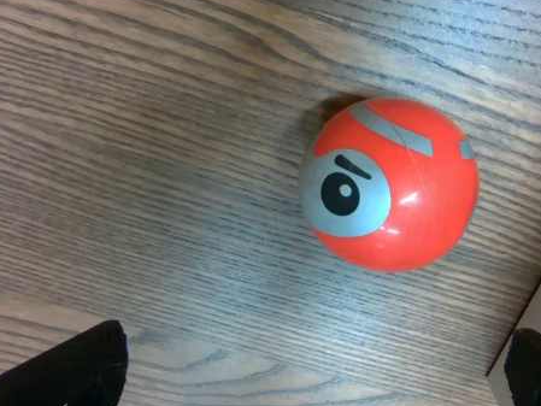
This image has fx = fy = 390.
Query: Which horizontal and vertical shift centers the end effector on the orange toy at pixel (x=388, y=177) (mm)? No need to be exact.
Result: 20 to the right and 31 up
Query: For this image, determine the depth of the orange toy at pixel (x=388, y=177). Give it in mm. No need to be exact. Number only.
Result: 107
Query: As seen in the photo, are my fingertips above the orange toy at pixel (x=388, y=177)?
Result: no
